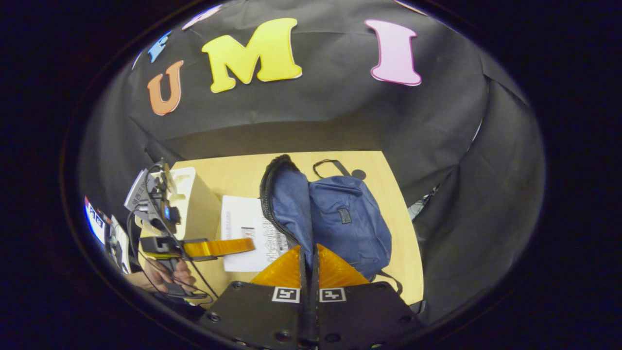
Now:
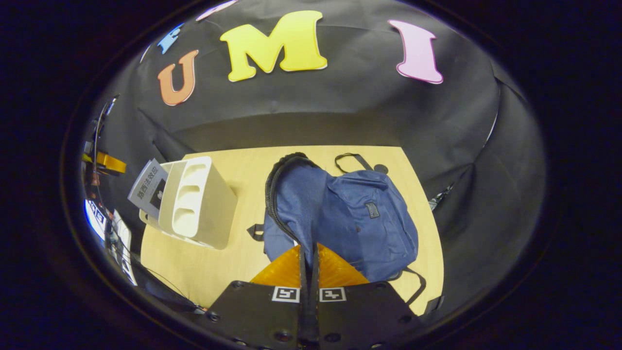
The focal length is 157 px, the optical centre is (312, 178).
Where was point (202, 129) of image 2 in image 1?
[189, 138]
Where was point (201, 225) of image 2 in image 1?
[188, 230]
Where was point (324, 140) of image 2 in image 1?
[303, 147]
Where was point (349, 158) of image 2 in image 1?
[327, 164]
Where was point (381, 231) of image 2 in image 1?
[352, 237]
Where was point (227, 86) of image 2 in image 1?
[210, 97]
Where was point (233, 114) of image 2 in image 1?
[217, 124]
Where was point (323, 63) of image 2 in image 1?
[298, 72]
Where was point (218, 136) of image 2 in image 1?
[205, 144]
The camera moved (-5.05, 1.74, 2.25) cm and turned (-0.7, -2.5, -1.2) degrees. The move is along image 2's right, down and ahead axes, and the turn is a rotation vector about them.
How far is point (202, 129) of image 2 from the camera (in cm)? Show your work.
Match in image 1: (189, 138)
Lens distortion: too large to triangulate
Depth by eye ~ 52.5 cm
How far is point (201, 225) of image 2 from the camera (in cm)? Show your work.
Match in image 1: (188, 230)
Lens distortion: too large to triangulate
Depth by eye ~ 25.4 cm
